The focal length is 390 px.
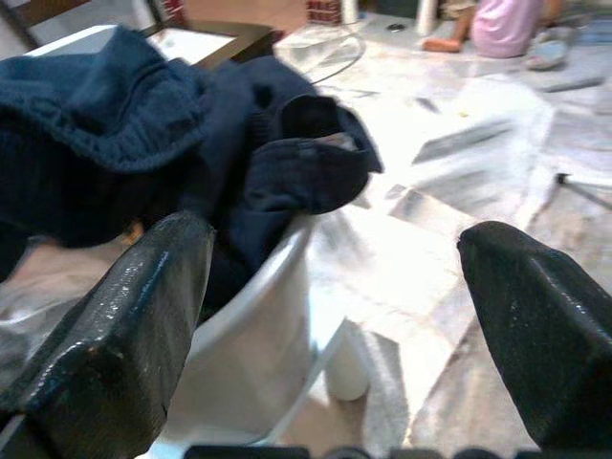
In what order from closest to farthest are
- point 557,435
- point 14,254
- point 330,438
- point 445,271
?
point 557,435
point 14,254
point 330,438
point 445,271

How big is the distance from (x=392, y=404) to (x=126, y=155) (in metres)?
0.718

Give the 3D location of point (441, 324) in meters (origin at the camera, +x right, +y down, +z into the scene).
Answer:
(0.291, 0.218, 0.838)

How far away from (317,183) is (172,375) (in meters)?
0.192

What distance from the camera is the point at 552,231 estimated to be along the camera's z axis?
0.956 metres

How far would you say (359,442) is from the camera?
0.713 metres

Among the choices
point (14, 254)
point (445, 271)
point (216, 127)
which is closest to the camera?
point (14, 254)

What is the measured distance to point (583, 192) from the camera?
102.6 cm

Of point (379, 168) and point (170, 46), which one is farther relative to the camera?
point (170, 46)

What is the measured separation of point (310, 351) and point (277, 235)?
29.0 cm

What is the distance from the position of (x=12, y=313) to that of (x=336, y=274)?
765mm

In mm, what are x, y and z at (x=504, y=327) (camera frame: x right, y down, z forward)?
(42, 22, 82)

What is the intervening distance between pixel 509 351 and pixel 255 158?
213mm

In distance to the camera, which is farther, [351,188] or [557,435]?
[351,188]

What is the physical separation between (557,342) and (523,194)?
112.6 cm

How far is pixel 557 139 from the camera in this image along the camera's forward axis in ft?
3.849

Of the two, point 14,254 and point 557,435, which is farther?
point 14,254

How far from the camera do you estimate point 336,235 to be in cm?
103.1

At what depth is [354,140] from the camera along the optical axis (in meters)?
0.264

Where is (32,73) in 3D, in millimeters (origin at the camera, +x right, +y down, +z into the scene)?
(-216, -119, 296)

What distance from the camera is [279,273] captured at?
244 mm

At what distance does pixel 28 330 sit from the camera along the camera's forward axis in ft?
0.790

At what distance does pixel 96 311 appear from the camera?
0.061 meters
